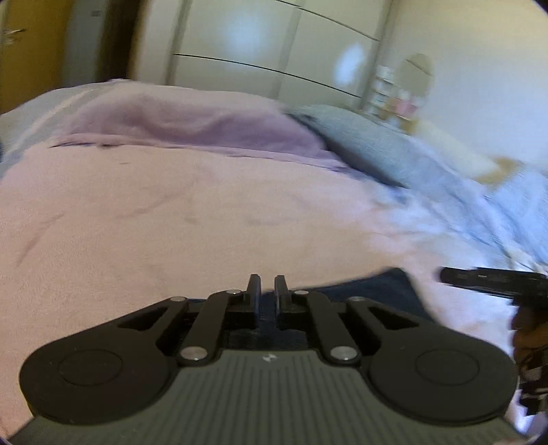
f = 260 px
How far is the point at [361, 194] from where the picture was taken?
1: 1.328 meters
2: 0.618 meters
3: 2.852 meters
2

How far is the point at [284, 116] from where the picture was taken?
1: 0.675 meters
2: 0.323 meters
3: 0.154 meters
4: 0.074 meters
1

How far is the point at [224, 22] from where the picture was taken?
1: 2.440 meters
2: 1.501 meters
3: 3.967 meters
2

How far is the point at [152, 314] from where the picture was taken?
1: 0.018 meters
2: 0.081 meters
3: 0.038 meters
2

How far is the point at [389, 155] from where the picture was taken?
1: 0.653 meters
2: 2.052 meters
3: 0.956 meters
4: 1.401 meters
1

